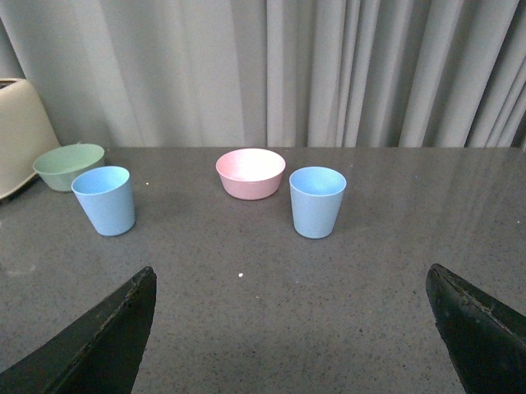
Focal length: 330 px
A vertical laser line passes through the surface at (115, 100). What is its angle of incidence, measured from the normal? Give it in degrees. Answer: 86
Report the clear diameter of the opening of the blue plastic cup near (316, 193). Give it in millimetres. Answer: 72
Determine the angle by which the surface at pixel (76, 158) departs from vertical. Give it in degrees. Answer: 48
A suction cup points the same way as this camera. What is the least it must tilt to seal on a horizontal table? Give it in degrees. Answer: 57
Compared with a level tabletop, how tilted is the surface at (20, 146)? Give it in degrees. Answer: 87
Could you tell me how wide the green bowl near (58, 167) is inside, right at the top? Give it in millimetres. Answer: 112
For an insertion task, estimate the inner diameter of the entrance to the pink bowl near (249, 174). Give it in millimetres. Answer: 113
